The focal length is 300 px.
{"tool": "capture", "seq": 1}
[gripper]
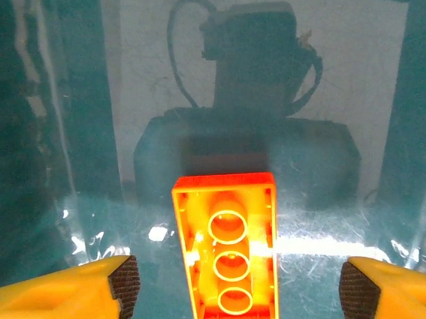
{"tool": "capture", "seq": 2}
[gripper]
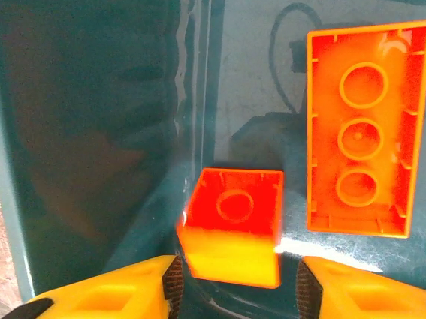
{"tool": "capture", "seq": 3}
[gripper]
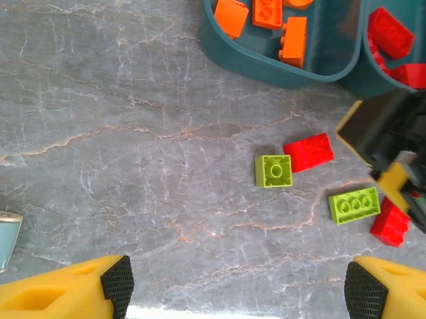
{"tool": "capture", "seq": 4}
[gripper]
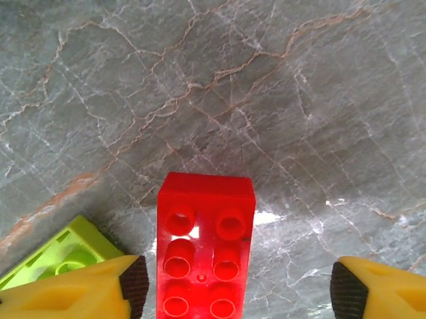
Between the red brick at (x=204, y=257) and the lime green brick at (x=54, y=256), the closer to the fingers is the red brick.
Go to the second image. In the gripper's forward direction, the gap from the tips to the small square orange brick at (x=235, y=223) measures one centimetre.
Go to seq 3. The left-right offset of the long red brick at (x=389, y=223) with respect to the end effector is eighteen centimetres to the right.
